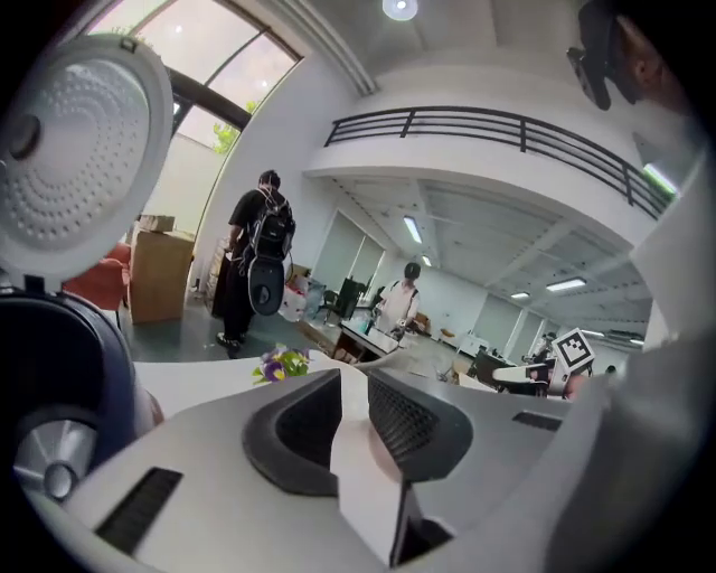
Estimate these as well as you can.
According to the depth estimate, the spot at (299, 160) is 8.4 ft from the camera.
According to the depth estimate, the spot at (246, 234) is 3.8 ft from the camera.
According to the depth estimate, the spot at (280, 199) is 4.1 ft from the camera.
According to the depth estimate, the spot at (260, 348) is 5.3 ft from the camera.
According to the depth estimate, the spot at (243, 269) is 3.8 ft from the camera.
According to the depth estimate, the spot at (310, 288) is 10.9 ft from the camera.
